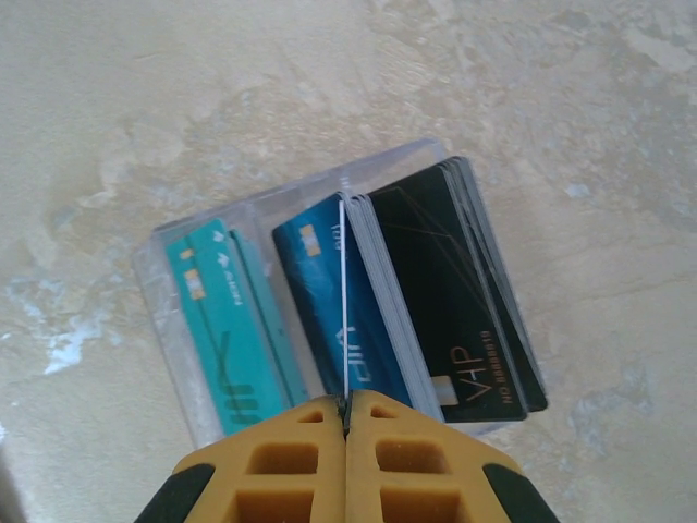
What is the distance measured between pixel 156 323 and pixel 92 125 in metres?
0.089

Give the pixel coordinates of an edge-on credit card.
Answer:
(345,294)

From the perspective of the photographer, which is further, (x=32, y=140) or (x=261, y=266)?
(x=32, y=140)

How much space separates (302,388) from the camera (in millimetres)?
146

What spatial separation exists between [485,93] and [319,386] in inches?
6.83

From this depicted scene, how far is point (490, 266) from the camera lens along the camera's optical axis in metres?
0.137

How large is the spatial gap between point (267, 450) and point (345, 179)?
0.151 m

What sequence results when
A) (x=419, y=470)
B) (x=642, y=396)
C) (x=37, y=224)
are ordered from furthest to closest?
(x=642, y=396) → (x=37, y=224) → (x=419, y=470)

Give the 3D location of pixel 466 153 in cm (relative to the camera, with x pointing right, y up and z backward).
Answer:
(6.2, 5.4, -22.0)

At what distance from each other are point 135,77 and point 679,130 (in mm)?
298

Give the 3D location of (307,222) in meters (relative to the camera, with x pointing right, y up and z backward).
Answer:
(-0.013, 0.012, -0.143)

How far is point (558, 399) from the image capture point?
223 millimetres

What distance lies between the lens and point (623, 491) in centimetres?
22.8

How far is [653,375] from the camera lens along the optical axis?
0.778 ft

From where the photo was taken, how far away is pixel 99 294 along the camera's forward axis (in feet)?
0.585

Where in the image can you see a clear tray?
(153, 259)

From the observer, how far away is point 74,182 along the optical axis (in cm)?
17.9

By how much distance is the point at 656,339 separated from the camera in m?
0.239
